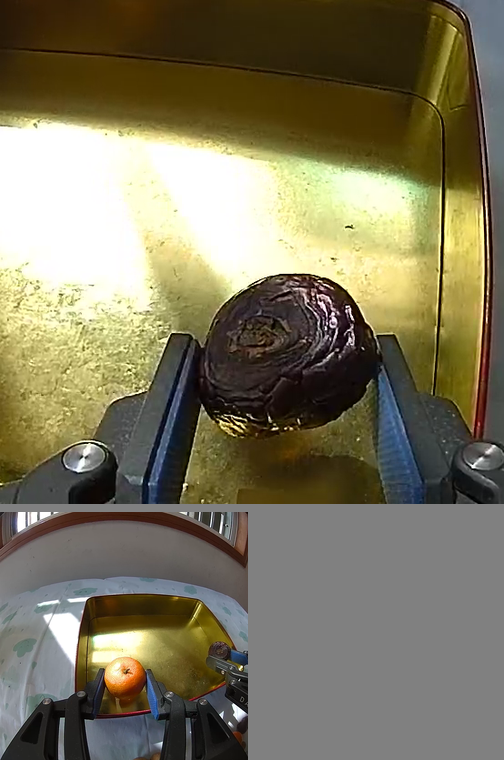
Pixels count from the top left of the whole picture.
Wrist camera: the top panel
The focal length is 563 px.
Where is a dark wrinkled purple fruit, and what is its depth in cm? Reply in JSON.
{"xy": [288, 365], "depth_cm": 10.0}
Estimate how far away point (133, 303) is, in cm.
16.6
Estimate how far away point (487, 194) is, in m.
0.128
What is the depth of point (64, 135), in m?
0.205
